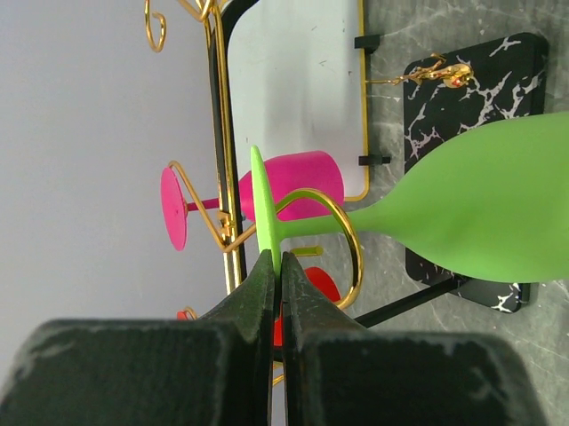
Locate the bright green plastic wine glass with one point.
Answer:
(488, 195)

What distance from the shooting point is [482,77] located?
0.325 meters

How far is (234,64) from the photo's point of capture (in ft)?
1.684

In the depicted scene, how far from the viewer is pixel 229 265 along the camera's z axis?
0.806ft

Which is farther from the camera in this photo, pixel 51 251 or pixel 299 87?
pixel 51 251

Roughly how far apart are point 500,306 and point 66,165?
1.862 feet

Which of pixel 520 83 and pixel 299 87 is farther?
pixel 299 87

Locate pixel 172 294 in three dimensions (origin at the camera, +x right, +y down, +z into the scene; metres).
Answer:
(-0.206, 0.147, 0.645)

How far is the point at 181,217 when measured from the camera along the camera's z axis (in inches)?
11.71

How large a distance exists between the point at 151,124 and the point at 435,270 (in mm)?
447

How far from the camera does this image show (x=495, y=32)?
32.5 cm

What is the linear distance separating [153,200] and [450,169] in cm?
51.2

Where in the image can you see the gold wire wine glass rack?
(224, 150)

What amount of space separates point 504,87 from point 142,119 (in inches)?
18.14

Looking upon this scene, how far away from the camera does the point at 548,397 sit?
1.138ft

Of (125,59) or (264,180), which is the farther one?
(125,59)

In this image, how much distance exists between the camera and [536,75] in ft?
0.955

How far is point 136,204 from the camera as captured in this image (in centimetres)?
55.6

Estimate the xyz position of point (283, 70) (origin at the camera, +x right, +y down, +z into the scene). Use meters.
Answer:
(-0.001, -0.202, 0.484)
